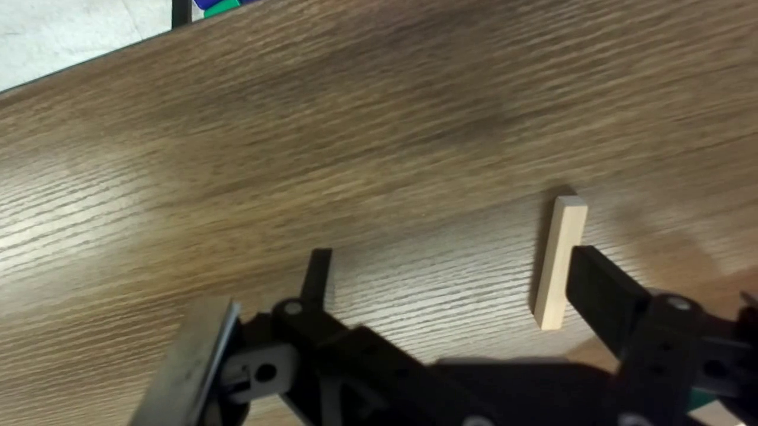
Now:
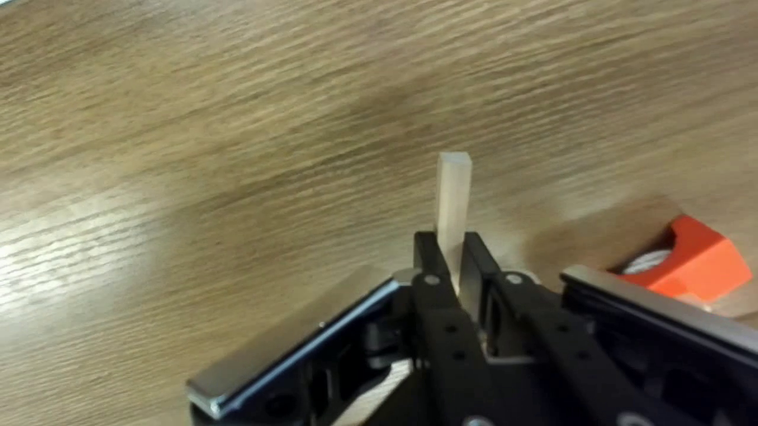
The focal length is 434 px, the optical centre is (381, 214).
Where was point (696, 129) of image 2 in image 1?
out of view
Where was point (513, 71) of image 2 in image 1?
[725, 120]
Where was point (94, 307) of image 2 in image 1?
hidden
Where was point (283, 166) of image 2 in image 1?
[453, 209]
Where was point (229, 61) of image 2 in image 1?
[419, 100]
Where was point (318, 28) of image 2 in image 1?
[526, 68]
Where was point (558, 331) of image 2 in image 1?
on the gripper
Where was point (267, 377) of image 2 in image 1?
on the gripper
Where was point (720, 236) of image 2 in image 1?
out of view
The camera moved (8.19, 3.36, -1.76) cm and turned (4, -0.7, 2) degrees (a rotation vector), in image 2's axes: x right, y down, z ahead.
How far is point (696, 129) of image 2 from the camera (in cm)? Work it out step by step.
Same point in image 1: out of view, so can't triangulate
Depth by eye ≈ 21.0 cm
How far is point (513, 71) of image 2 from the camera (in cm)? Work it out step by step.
Same point in image 1: (725, 120)
Lens distortion: small
With the camera's turn undone = (725, 120) rotated by (-4, 0.7, -2) degrees = (726, 139)
Parallax in x = 726 − 513 = 213 px
Pixels from centre = 726 − 381 = 345 px
Depth = (focal length × move right − pixels from centre × move ahead) ÷ parallax = (434 × 8.19 − 345 × (-1.76)) ÷ 213 = (3554.46 − (-607.2)) ÷ 213 = 4161.66 ÷ 213 = 19.5 cm
